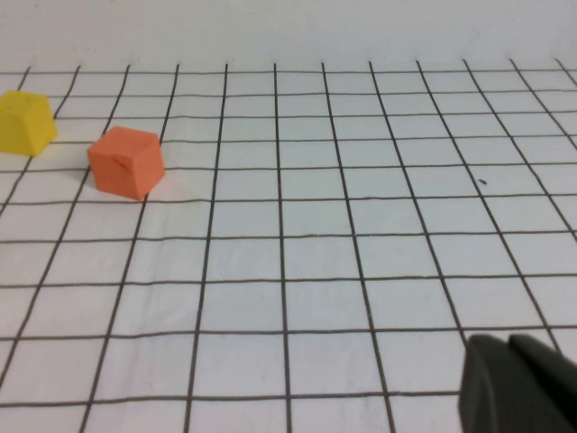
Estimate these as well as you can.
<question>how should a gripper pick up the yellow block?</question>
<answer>gently grip two opposite sides</answer>
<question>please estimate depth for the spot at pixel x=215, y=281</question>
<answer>About 28.5 cm</answer>
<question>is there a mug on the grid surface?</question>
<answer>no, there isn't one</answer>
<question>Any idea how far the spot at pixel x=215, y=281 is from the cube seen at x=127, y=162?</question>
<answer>About 9.1 cm</answer>
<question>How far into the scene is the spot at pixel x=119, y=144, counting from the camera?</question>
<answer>About 32.5 cm</answer>
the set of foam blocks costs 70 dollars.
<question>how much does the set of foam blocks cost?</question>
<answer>70 dollars</answer>
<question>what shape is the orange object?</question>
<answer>a cube</answer>
